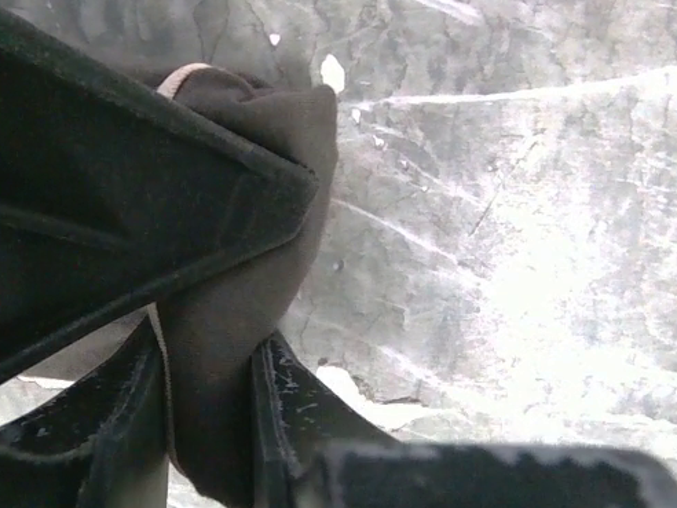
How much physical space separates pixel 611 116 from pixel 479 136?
0.03 m

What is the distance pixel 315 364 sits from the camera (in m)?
0.16

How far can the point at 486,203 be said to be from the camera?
0.15 meters

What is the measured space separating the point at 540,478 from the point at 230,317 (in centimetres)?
8.9

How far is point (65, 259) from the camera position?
0.08 meters

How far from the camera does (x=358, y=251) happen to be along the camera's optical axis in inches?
5.85

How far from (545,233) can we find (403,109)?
0.04m

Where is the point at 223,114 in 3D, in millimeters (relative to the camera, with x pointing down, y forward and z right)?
(-28, 116, -23)

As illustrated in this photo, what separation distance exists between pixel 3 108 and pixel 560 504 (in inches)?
2.81

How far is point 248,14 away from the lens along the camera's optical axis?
13.2 cm

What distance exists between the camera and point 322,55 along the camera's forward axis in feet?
0.44

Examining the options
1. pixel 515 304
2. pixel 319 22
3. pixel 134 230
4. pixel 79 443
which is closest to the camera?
pixel 79 443

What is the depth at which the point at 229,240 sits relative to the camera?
0.10 m

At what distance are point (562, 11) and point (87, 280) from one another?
0.11 meters

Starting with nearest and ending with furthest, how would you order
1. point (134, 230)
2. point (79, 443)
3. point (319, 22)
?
point (79, 443) < point (134, 230) < point (319, 22)

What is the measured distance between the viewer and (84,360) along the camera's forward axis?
0.512 feet

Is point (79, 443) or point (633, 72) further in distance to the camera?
point (633, 72)

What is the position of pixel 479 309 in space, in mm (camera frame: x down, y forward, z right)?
(14, 154, 34)

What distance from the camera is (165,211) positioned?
93mm

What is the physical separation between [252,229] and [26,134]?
0.146 feet

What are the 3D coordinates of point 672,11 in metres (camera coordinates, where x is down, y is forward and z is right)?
(-0.050, 0.135, 0.068)

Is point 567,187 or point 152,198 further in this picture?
point 567,187

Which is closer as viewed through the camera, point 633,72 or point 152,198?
point 152,198
